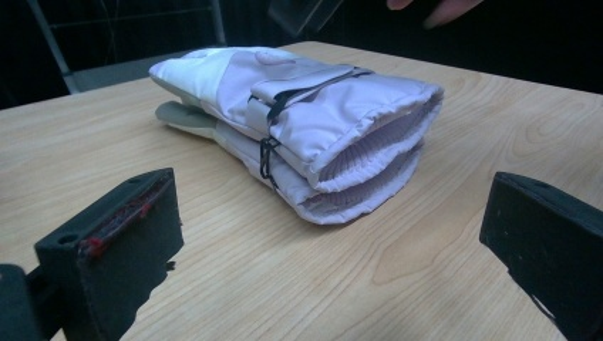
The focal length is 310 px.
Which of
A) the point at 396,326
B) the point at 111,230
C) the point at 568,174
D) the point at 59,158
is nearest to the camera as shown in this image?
the point at 111,230

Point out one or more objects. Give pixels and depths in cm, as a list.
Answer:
- gloves (299,128): 16.3 cm

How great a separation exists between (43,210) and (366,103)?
0.229 m

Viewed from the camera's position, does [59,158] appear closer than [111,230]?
No

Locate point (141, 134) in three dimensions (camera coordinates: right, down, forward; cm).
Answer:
(-16.1, -3.7, 30.8)

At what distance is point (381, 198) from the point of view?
7.85 inches

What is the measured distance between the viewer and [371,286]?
5.93 inches

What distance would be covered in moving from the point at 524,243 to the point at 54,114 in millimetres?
464

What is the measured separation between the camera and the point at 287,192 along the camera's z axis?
17.2 cm

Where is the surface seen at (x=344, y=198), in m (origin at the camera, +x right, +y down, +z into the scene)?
(0.026, 0.016, 0.183)

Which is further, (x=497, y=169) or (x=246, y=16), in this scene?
(x=246, y=16)

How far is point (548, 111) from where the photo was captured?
0.304 m

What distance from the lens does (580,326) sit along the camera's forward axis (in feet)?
0.212

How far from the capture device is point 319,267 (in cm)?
16.2

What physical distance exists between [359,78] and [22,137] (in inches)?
13.71

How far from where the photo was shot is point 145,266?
72 millimetres

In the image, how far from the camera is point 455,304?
0.141 metres

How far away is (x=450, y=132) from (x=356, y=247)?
0.168 m
